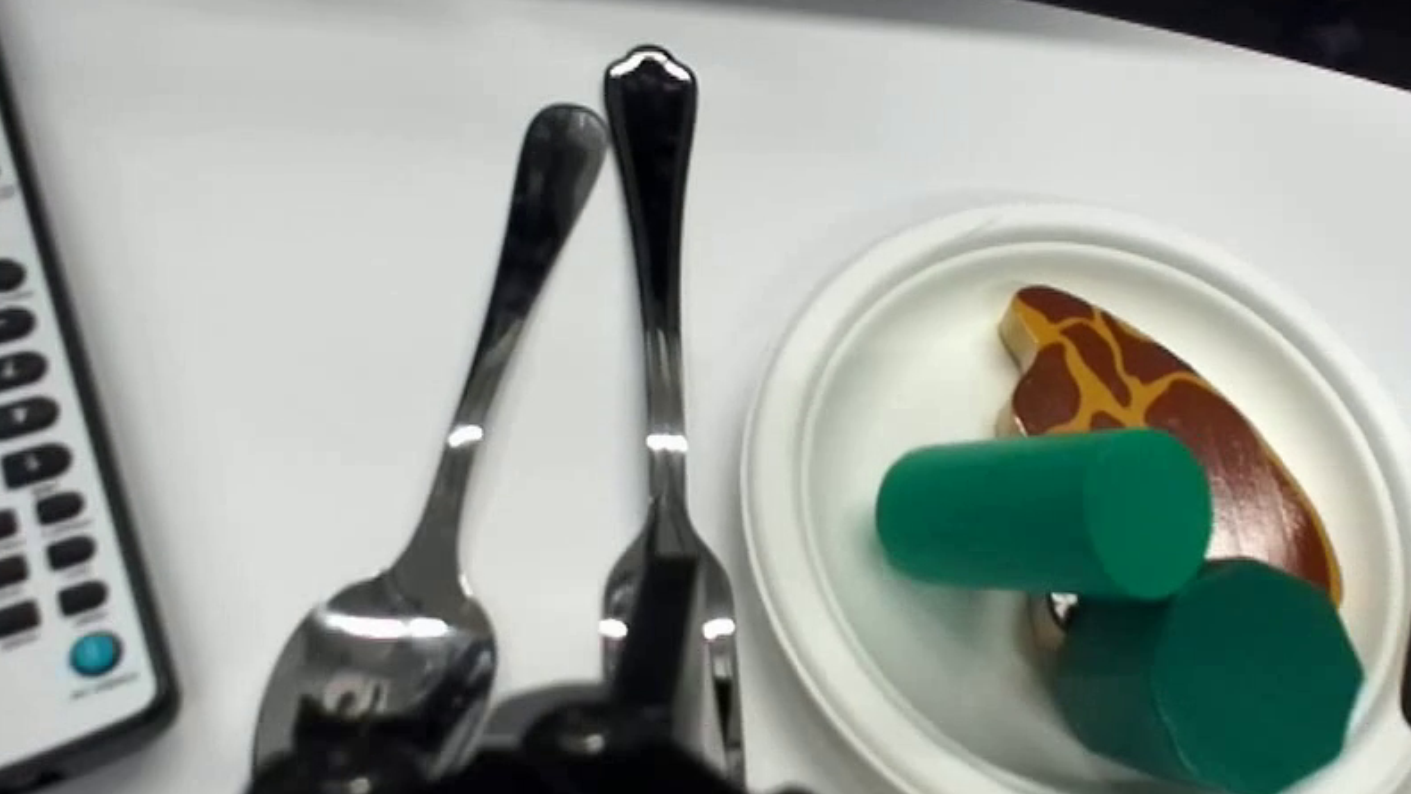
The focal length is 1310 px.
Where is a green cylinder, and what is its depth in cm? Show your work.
Position in the image: (1071, 511)
Edges: (1043, 438), (1043, 591)
Size in the image = 591 − 438 = 153 px
Real size ≈ 2.6 cm
Depth = focal length × real size / size in the image = 1310 × 2.6 / 153 = 22.3 cm
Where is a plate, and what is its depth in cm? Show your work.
Position in the image: (889, 377)
Edges: (806, 308), (1394, 789)
Size in the image = √((1394 − 806)² + (789 − 308)²) = 760 px
Real size ≈ 14.7 cm
Depth = focal length × real size / size in the image = 1310 × 14.7 / 760 = 25.3 cm
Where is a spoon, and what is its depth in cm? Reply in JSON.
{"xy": [389, 653], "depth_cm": 21.5}
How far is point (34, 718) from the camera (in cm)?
20.2
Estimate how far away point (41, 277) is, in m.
0.237
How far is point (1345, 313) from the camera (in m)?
0.319
